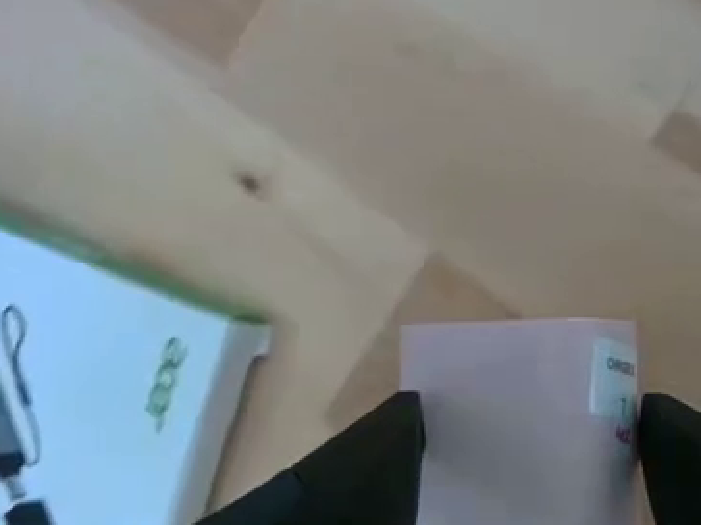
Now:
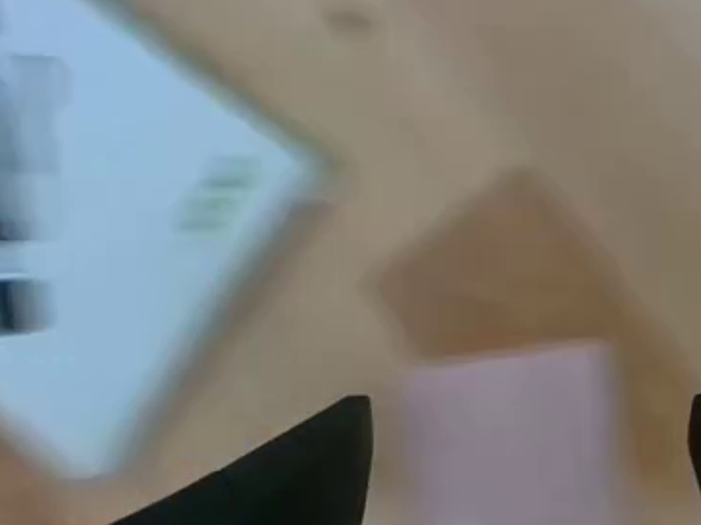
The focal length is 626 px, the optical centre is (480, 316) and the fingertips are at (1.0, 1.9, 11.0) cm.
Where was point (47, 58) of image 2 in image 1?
[7, 308]
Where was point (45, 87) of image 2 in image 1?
[9, 335]
